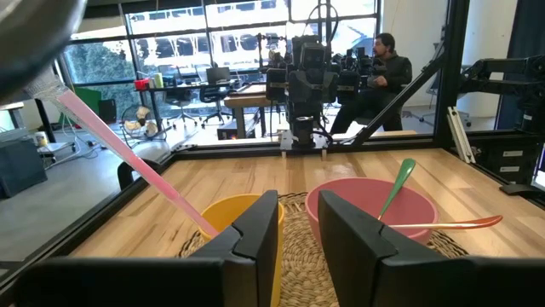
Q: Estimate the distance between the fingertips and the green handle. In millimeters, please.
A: It measures 322 millimeters.
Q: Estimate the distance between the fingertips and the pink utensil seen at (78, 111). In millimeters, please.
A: It measures 123 millimeters.
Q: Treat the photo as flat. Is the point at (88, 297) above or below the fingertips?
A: The point at (88, 297) appears below the fingertips in the photo.
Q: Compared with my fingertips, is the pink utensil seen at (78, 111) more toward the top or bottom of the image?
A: The pink utensil seen at (78, 111) is closer to the top edge than the fingertips.
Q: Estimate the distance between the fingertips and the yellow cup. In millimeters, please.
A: It measures 191 millimeters.
